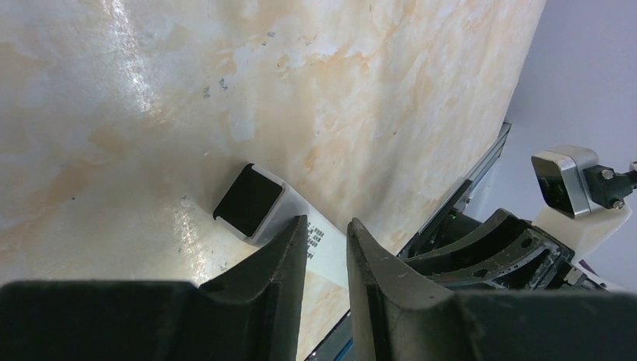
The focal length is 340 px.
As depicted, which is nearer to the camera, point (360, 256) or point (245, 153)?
point (360, 256)

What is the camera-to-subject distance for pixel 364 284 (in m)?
0.082

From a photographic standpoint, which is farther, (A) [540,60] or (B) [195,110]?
(A) [540,60]

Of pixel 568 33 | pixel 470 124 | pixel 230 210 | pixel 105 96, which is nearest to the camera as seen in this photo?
pixel 105 96

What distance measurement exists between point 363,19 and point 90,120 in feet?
0.436

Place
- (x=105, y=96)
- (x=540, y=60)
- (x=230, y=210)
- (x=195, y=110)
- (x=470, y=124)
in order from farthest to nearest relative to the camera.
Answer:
(x=540, y=60), (x=470, y=124), (x=230, y=210), (x=195, y=110), (x=105, y=96)

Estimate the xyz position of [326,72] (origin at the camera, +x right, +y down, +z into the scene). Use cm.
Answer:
(0.4, -5.3, 16.5)

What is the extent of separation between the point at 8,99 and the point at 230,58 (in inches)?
2.50

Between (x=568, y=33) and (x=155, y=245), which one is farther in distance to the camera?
(x=568, y=33)

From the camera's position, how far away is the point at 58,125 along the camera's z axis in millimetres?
89

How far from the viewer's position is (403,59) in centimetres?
22.1

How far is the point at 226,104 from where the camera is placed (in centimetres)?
12.8

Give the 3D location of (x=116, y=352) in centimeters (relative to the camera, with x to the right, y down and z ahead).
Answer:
(-1.8, 1.5, 3.0)

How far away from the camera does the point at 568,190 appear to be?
0.214 meters

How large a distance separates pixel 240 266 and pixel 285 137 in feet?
0.273

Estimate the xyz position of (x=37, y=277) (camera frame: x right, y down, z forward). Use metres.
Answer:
(-0.084, 0.029, 0.100)

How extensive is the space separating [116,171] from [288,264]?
0.062 m

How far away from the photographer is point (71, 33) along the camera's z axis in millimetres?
84

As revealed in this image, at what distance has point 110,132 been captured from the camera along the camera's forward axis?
3.92 inches

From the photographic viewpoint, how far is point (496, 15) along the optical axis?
33.6cm

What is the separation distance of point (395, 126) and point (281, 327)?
197mm

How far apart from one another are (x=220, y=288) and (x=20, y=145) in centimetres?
6.3

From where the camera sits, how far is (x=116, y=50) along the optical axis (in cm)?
9.2
